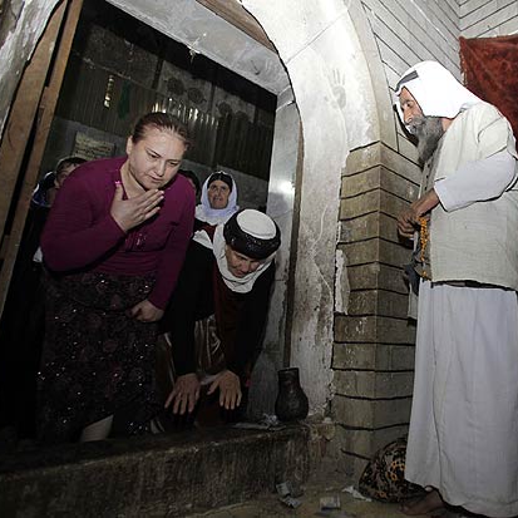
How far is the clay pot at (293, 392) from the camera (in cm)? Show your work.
Opposite edges: (291, 367), (291, 423)
Physical size ≈ 33.6 cm
Apparent size = 423 − 367 = 56 px
Focal length ≈ 370 px
Depth = focal length × physical size / apparent size = 370 × 33.6 / 56 = 222.0 cm
